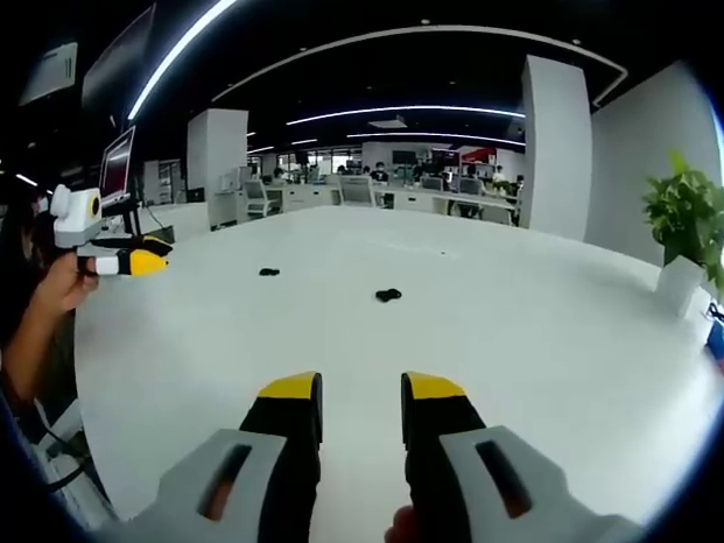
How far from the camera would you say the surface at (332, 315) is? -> 27.9 cm.
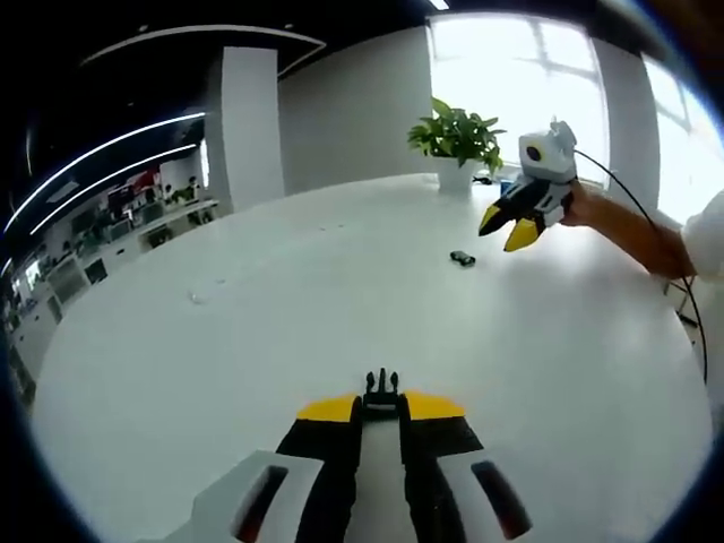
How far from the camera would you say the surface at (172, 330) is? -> 18.0 cm.
